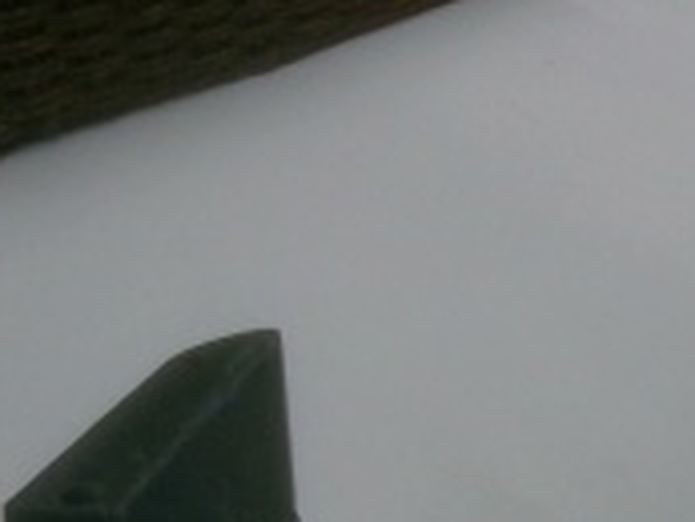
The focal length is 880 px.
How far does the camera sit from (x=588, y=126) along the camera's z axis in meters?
0.374

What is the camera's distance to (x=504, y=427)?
0.245 meters

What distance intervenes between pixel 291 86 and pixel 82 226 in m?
0.125

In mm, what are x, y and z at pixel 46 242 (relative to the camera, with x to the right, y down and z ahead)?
(-106, -6, 349)

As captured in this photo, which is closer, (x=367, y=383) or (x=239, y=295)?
(x=367, y=383)

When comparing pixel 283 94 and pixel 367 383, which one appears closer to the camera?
pixel 367 383

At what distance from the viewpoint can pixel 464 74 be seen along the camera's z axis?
1.390ft

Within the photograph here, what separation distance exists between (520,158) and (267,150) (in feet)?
0.349

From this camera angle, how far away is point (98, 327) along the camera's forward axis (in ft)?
1.004

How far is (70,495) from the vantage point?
0.072 meters

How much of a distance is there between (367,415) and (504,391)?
41 mm

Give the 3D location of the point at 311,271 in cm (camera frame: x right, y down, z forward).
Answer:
(-1.1, 0.4, 31.6)

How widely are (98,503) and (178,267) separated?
260 mm

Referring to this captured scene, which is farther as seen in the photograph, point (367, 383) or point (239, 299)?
point (239, 299)

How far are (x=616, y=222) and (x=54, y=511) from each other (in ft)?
0.905

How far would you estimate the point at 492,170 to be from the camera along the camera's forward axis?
35.3 cm

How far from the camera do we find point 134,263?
0.332 m

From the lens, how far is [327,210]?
344mm

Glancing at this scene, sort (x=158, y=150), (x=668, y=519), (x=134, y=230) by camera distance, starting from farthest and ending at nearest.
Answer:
(x=158, y=150) → (x=134, y=230) → (x=668, y=519)

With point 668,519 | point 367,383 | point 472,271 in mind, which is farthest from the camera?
point 472,271

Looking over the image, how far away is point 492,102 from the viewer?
1.311ft

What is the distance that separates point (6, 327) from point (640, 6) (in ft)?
1.152

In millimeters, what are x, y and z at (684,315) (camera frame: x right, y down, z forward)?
(110, 17, 271)
